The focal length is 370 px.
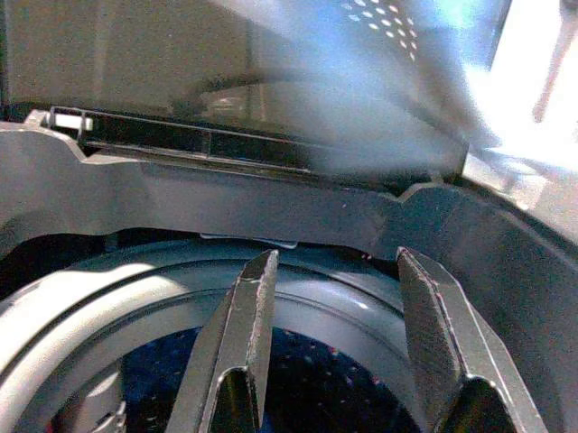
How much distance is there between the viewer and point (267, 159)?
0.340 metres

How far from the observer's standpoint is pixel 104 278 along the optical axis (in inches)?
12.86

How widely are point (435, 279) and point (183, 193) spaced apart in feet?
0.887

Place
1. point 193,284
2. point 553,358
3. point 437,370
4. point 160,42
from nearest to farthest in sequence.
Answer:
point 437,370
point 553,358
point 160,42
point 193,284

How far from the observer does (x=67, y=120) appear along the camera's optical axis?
0.292 meters

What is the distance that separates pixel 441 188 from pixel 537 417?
315mm

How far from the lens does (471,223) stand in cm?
33.6

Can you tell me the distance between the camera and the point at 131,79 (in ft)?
1.014

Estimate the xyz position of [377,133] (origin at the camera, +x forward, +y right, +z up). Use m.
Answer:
(0.375, 0.087, 0.083)

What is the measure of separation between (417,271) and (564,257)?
0.232m

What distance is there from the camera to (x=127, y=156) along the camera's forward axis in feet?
0.991

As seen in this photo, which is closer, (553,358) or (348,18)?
(553,358)

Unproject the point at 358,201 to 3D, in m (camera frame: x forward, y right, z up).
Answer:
(0.352, 0.064, 0.013)

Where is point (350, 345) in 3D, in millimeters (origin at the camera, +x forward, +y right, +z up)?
(424, 68, -151)

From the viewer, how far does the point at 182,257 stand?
36.5cm

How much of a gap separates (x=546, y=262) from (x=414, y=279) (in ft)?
0.771

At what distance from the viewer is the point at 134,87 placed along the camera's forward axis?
0.312m

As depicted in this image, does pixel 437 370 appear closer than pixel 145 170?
Yes

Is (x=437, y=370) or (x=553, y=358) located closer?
(x=437, y=370)

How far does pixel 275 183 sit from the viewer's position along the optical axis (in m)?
0.334

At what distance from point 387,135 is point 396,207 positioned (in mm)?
77

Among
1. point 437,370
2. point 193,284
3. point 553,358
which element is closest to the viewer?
point 437,370

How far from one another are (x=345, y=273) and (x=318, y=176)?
122mm
